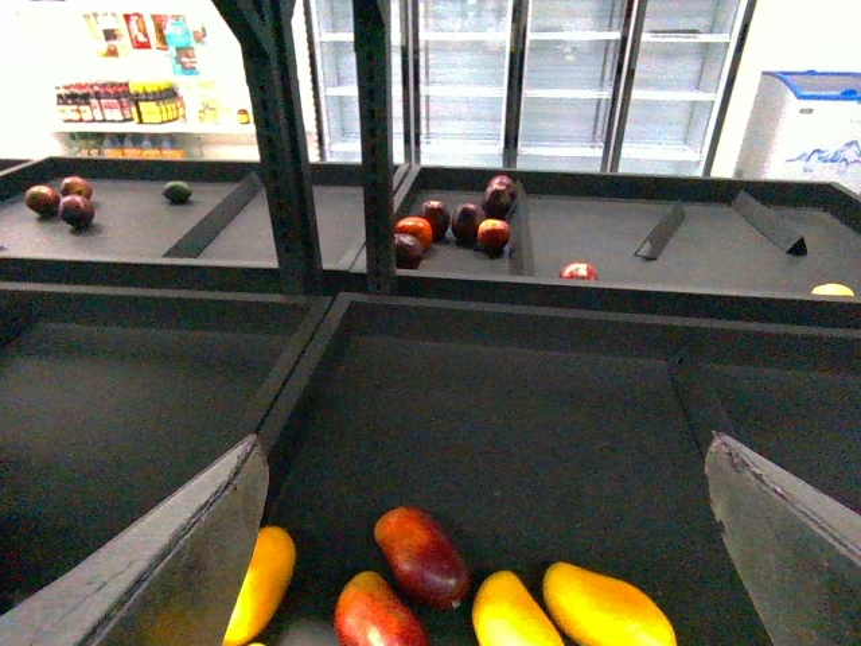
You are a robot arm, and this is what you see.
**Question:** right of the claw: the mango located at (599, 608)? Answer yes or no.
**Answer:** yes

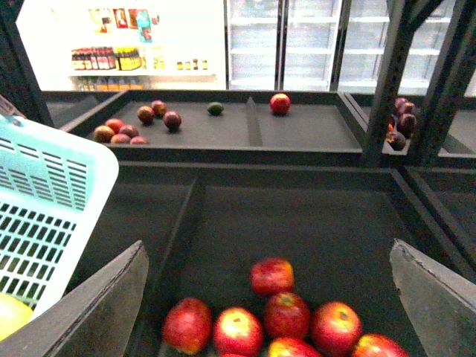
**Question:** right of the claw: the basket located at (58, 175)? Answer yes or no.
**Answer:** no

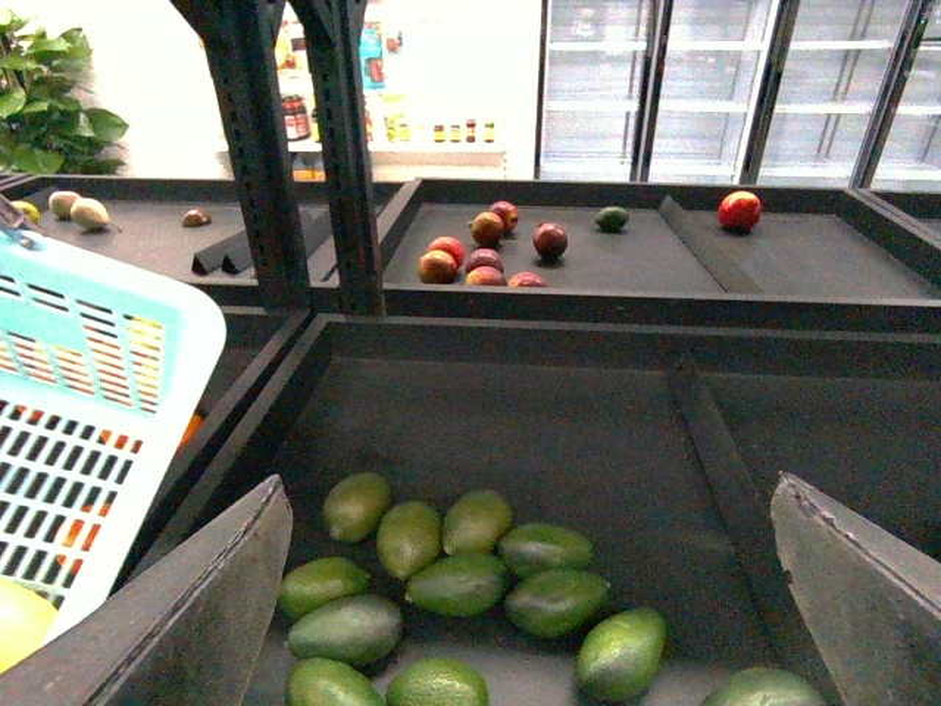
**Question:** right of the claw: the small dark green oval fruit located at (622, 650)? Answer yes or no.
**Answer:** yes

